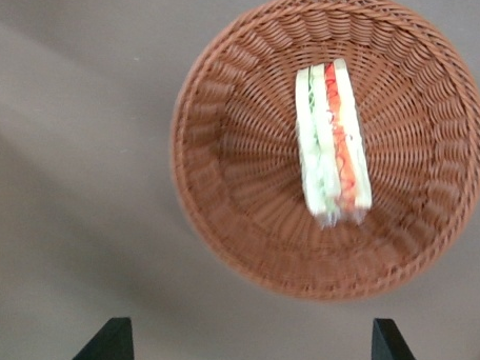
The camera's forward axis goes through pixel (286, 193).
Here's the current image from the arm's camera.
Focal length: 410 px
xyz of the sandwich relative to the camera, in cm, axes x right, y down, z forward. (3.8, -4.3, 33.2)
